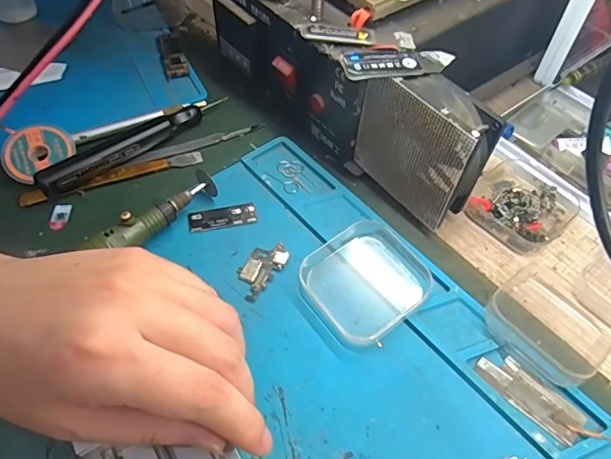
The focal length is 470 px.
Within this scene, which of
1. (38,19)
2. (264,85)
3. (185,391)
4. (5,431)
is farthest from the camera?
(38,19)

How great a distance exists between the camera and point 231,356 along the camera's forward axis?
7.74 inches

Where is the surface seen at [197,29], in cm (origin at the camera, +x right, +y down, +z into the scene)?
(-10.0, -18.7, 44.1)

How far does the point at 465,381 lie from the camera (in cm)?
24.7

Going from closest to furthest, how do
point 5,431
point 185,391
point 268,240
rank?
1. point 185,391
2. point 5,431
3. point 268,240

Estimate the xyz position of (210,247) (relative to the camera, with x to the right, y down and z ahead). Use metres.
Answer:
(-0.060, 0.012, 0.299)

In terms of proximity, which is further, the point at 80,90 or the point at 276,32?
the point at 80,90

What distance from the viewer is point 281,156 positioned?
346mm

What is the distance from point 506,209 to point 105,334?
0.254m

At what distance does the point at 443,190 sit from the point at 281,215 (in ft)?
0.348

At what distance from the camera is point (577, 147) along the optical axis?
355 millimetres

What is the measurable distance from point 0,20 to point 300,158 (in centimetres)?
32.5

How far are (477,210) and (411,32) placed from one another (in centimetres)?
12.6

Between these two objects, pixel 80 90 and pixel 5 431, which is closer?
pixel 5 431

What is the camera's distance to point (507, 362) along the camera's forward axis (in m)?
0.255

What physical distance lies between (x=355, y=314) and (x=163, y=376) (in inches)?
5.06

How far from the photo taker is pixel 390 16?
0.294m

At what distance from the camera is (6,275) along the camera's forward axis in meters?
0.200

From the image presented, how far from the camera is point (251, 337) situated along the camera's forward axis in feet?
0.866

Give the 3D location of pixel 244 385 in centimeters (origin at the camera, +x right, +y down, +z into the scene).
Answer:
(-2.6, 6.8, 20.4)

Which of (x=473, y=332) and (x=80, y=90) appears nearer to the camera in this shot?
(x=473, y=332)

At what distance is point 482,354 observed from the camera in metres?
0.257

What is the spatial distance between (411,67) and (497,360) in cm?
17.1
